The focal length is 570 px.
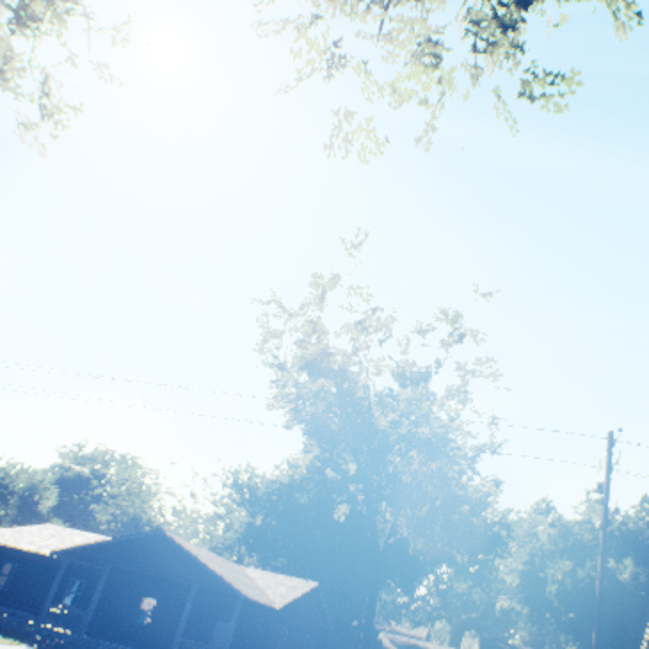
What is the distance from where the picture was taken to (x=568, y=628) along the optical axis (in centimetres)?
5530

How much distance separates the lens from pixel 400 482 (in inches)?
2055

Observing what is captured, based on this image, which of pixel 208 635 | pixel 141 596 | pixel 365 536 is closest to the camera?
pixel 208 635

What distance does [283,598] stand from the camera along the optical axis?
3087 centimetres

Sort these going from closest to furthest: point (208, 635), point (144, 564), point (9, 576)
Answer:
point (144, 564), point (208, 635), point (9, 576)

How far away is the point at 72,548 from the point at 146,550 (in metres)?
3.90

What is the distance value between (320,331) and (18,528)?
1136 inches

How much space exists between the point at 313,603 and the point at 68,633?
15.3 m

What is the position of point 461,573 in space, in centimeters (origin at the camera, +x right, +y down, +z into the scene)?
(1513, 2754, 5788)

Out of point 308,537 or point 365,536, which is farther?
point 365,536

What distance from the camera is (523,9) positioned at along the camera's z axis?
13288 millimetres

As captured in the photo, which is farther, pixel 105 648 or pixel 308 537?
pixel 308 537

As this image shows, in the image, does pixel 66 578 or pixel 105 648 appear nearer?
pixel 105 648

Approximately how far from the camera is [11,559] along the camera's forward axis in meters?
36.2

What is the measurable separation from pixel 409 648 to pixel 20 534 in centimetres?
3945

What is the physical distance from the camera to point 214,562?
1157 inches

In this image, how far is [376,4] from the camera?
421 inches

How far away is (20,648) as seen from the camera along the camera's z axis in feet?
87.0

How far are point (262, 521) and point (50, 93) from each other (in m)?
52.9

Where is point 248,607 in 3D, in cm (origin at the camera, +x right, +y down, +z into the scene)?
(-425, 1613, 3074)

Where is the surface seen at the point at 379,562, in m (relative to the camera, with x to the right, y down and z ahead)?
(2.65, 11.35, 25.33)

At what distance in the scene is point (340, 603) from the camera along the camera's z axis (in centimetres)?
5164

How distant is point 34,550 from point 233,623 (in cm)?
1586
